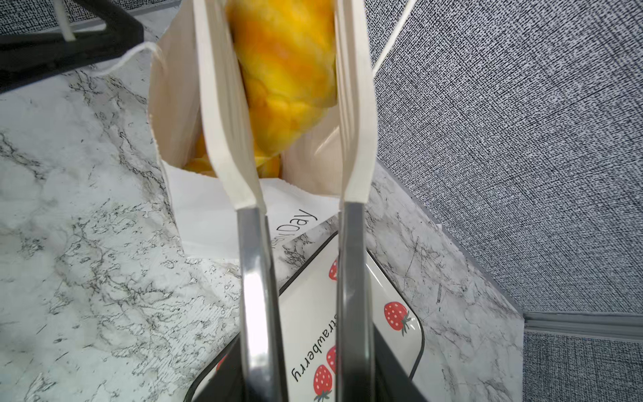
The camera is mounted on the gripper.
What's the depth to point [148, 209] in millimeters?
325 mm
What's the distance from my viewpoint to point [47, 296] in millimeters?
255 mm
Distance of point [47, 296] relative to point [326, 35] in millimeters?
386 mm
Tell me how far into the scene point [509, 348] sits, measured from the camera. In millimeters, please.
546 mm
